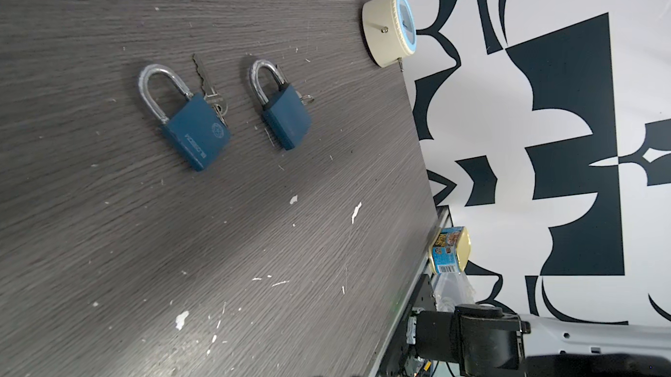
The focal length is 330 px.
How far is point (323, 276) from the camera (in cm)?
33.1
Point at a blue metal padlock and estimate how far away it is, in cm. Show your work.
Pixel: (196, 131)
Edge pixels: (161, 130), (201, 94)
Size in pixels = sqrt((201 - 161)^2 + (130 - 94)^2) = 54 px
Actual size: about 3.6 cm
Depth = focal length * actual size / size in pixels = 330 * 3.6 / 54 = 22.0 cm
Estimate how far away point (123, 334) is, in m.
0.179
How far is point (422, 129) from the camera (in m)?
0.666
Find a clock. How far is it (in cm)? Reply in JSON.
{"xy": [387, 11], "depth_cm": 42.9}
